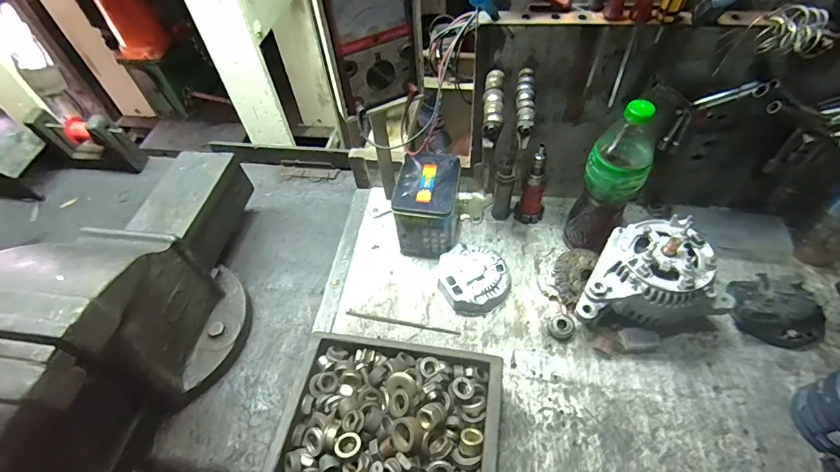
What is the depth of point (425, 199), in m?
0.659
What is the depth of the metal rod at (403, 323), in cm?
65.5
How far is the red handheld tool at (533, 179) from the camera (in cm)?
70.9
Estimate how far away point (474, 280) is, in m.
0.654
